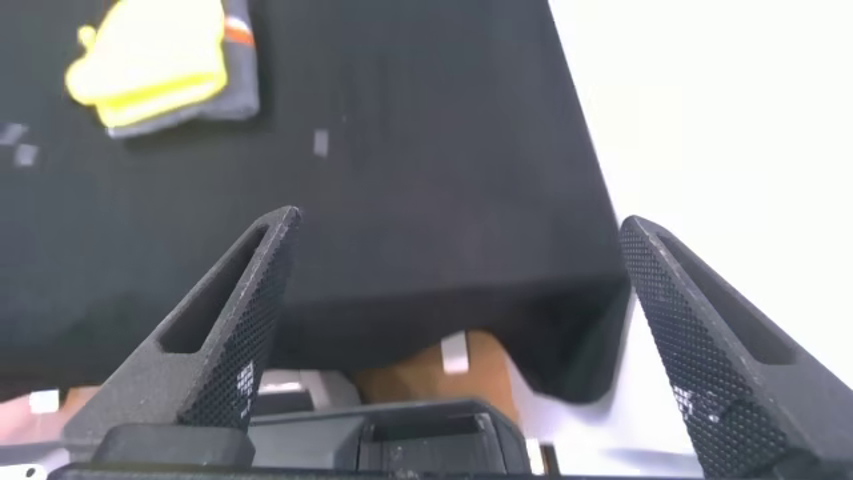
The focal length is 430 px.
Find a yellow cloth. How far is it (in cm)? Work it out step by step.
Pixel: (149, 68)
Opposite edges: (71, 66), (221, 57)
Size in the image = √((221 - 71)² + (66 - 57)²) = 150 px
True size ≈ 14.2 cm
Distance from the camera = focal length × true size / size in the image = 430 × 14.2 / 150 = 40.7 cm
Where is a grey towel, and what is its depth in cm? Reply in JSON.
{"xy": [235, 104], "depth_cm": 45.1}
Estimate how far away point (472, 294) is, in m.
0.403
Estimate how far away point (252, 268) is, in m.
0.098
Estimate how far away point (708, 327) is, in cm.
8.4
